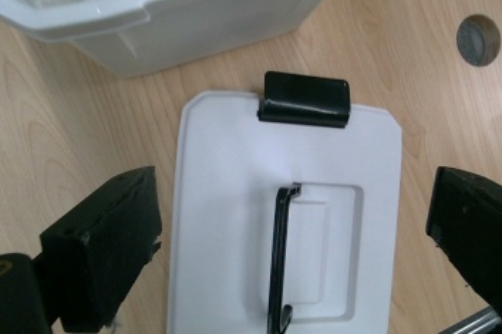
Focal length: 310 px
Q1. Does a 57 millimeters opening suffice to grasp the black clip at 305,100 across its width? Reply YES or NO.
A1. YES

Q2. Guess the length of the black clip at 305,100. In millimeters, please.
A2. about 63 millimeters

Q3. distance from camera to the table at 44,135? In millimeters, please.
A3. about 226 millimeters

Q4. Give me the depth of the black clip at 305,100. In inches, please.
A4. about 8.8 inches

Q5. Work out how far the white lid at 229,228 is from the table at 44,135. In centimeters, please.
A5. about 15.2 centimeters

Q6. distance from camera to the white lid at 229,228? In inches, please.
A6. about 8.9 inches

